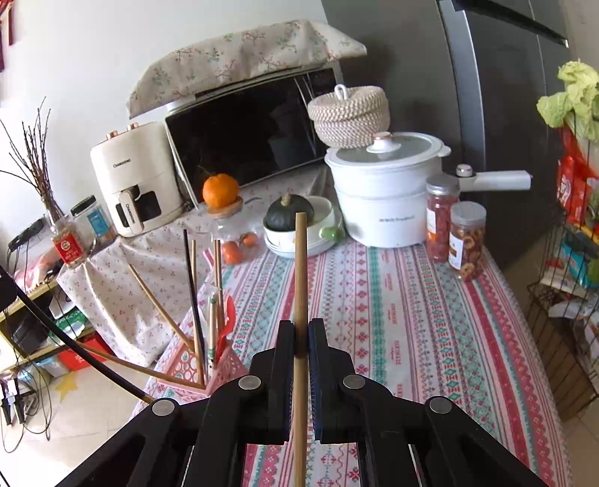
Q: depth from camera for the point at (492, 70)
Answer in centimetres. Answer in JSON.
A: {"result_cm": 41.3}
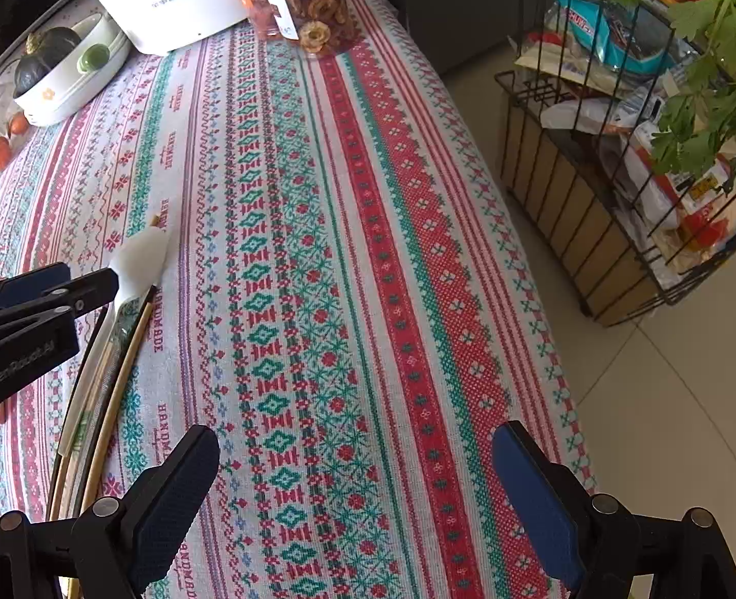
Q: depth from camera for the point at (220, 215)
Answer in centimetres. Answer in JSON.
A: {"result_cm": 22.0}
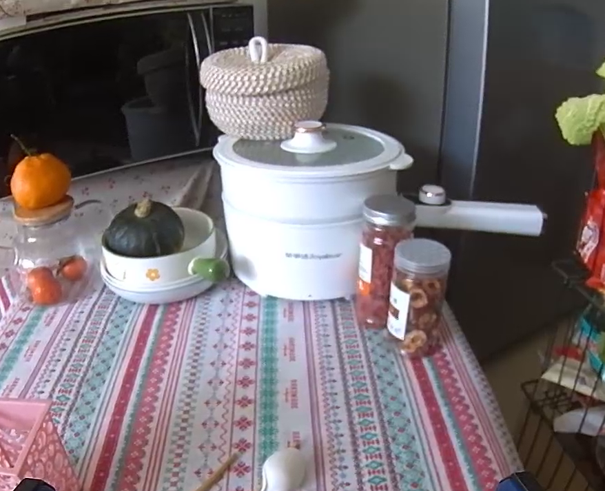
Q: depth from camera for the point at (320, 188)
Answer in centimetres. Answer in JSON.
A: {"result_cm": 55.9}
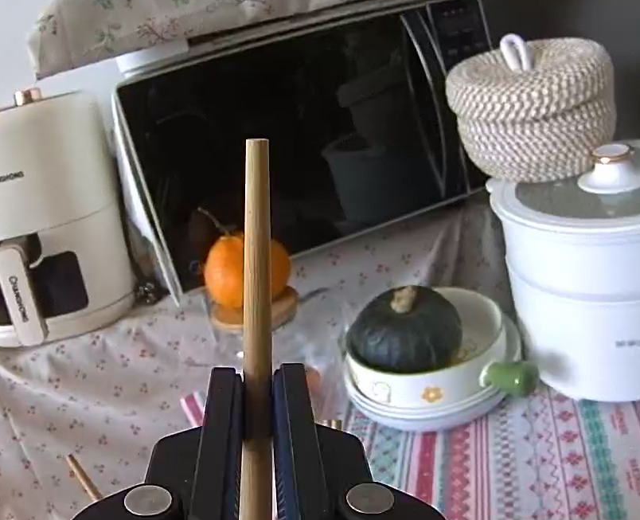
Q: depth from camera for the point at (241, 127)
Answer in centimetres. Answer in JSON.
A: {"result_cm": 62.2}
